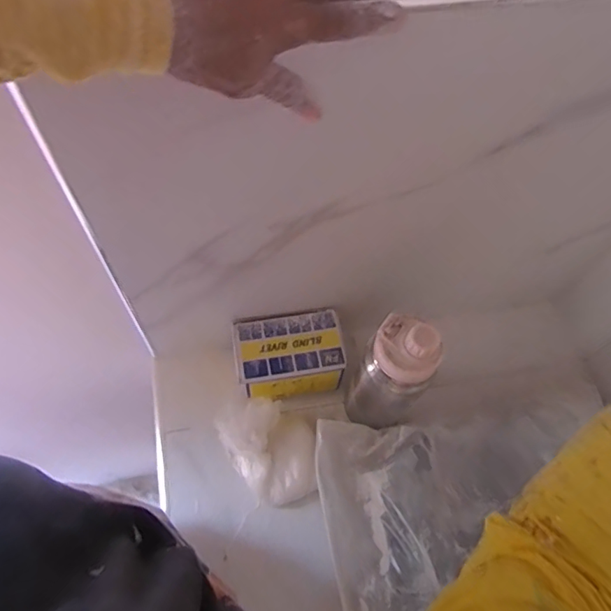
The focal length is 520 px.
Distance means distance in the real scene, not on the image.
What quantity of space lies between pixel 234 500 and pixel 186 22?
21.97 inches

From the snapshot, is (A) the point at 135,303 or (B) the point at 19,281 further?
(B) the point at 19,281

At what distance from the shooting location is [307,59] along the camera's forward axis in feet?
1.377

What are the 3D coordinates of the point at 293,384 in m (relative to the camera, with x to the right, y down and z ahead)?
(-0.015, 0.103, 0.666)

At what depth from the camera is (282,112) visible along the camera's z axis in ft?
1.456

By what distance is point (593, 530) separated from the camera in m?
0.300

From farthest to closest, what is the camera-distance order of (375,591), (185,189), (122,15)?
(375,591) → (185,189) → (122,15)

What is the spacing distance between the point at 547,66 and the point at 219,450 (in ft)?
1.824

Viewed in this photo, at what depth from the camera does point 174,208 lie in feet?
1.549

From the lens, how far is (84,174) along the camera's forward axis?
0.414m

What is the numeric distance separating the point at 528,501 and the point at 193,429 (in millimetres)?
457

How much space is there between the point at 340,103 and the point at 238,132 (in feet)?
0.306

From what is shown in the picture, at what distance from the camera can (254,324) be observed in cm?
67.0

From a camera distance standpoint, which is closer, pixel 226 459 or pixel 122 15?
pixel 122 15

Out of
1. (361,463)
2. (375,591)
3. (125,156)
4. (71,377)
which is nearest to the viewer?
(125,156)

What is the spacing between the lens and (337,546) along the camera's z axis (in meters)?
0.587

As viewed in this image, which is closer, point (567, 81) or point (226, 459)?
point (567, 81)

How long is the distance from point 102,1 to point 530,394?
2.222ft

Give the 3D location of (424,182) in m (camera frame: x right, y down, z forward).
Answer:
(0.114, -0.118, 0.492)

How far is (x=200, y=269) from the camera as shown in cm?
55.3

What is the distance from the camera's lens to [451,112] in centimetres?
45.6

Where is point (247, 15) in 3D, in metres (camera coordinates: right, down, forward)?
(-0.030, -0.150, 0.267)

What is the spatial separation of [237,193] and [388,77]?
16.7 cm
